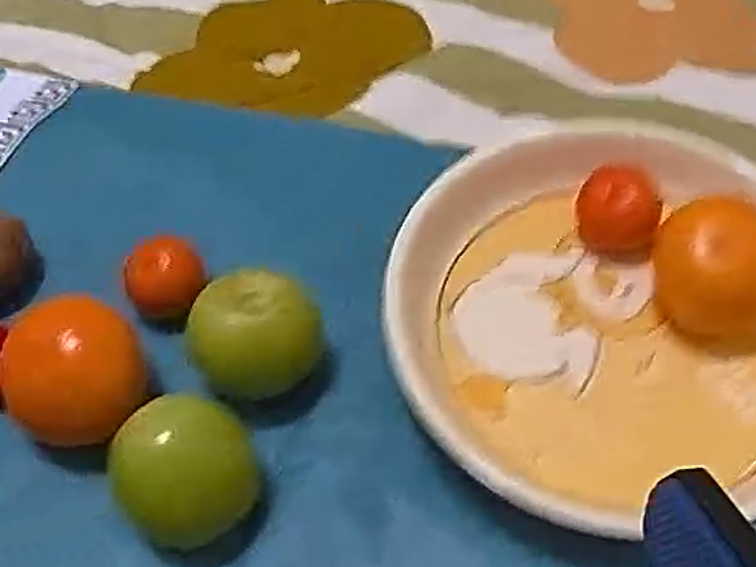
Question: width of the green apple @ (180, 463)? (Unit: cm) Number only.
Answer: 5.2

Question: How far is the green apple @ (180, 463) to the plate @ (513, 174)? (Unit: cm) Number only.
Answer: 19.9

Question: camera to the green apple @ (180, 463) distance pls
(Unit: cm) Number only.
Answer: 26.0

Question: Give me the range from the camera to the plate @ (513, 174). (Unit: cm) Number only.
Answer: 35.7

